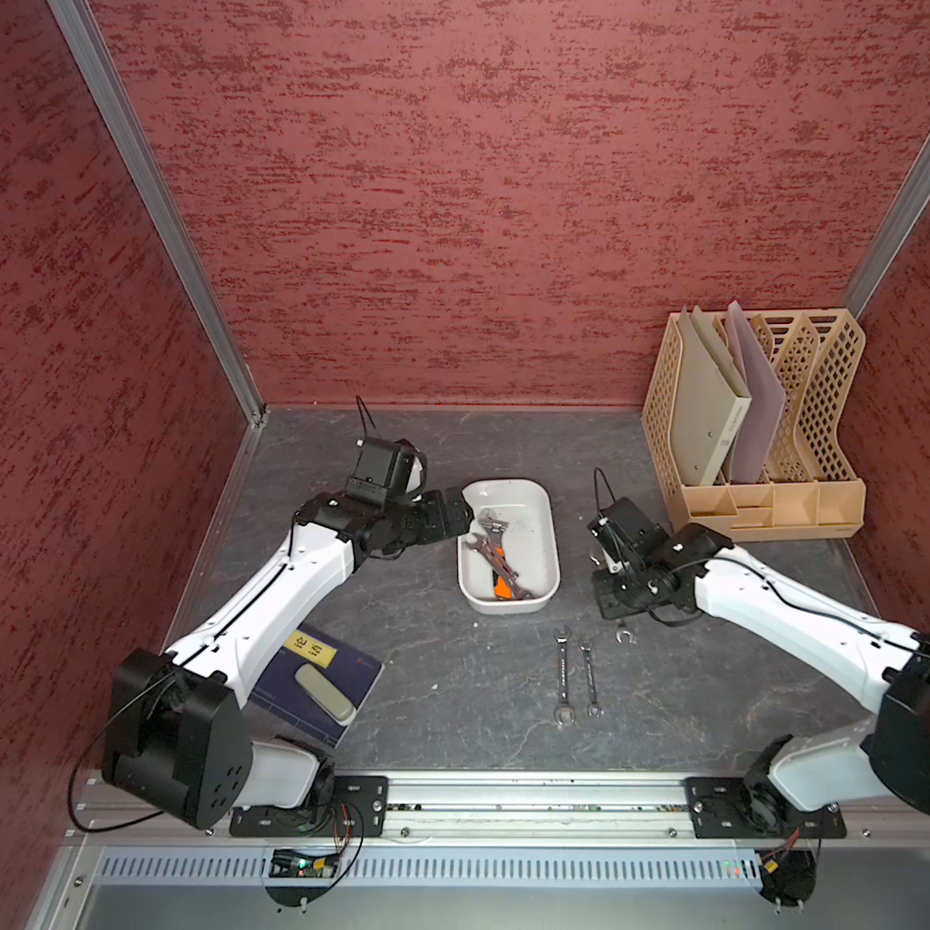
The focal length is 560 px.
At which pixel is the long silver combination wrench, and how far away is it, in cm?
(563, 714), 83.1 cm
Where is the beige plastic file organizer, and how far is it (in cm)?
(808, 485), 100.8 cm
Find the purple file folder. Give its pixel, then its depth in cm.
(751, 452), 100.8 cm
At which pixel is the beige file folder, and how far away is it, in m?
(711, 411), 0.865 m
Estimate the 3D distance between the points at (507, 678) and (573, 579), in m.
0.20
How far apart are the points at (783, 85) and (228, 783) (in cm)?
104.5
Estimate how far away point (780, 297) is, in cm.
105.4
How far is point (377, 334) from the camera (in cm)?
111.3
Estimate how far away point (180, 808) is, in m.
0.42
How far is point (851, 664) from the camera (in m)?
0.46
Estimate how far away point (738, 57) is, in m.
0.76
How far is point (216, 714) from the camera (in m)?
0.40
